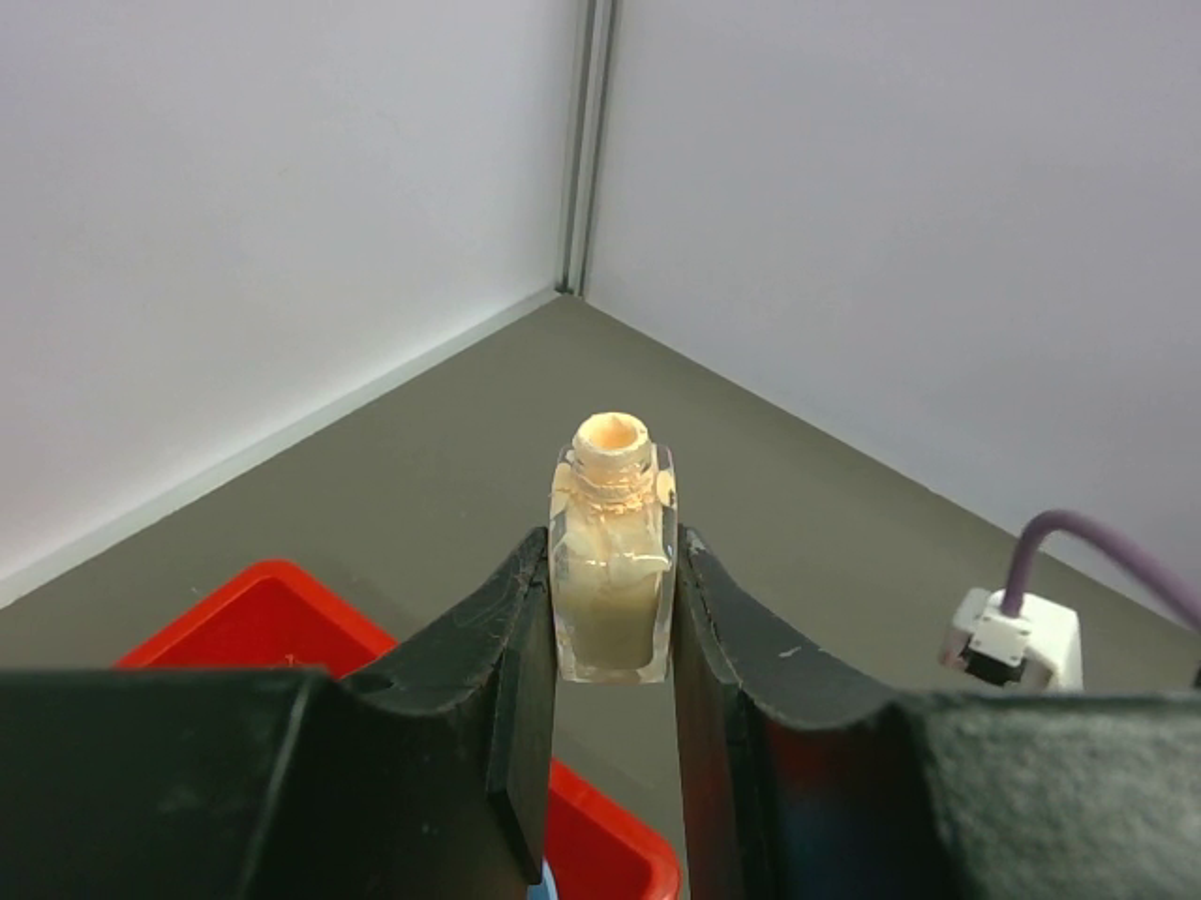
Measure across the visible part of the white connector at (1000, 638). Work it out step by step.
Real size: about 5.1 cm
Endpoints: (949, 633), (1079, 647)
Apparent size = sqrt((1079 - 949)^2 + (647 - 633)^2) = 131 px
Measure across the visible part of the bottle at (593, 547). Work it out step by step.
Real size: about 1.9 cm
Endpoints: (550, 547), (674, 547)
Apparent size = 674 - 550 = 124 px
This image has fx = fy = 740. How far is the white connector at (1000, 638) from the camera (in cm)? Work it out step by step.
Distance from the camera = focal length * real size / apparent size = 740 * 5.1 / 131 = 28.8 cm
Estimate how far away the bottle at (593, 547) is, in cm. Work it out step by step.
Distance from the camera = focal length * real size / apparent size = 740 * 1.9 / 124 = 11.3 cm
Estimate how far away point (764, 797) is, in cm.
5.5
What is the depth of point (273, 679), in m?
0.04
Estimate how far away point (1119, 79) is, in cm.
47.6
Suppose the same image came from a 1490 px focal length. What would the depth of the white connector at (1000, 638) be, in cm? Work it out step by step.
Distance from the camera = focal length * real size / apparent size = 1490 * 5.1 / 131 = 58.0 cm
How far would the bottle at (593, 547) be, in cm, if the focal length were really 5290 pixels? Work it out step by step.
Distance from the camera = focal length * real size / apparent size = 5290 * 1.9 / 124 = 81.1 cm
